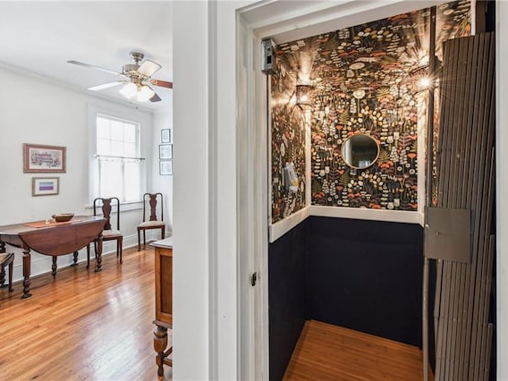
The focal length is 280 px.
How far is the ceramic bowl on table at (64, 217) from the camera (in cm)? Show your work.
Opposite edges: (52, 218), (74, 216)
Actual span ≈ 27.0 cm
Span in pixels = √((74 - 52)² + (218 - 216)²) = 22 px
Distance = focal length × actual span / span in pixels = 280 × 27.0 / 22 = 343.6 cm
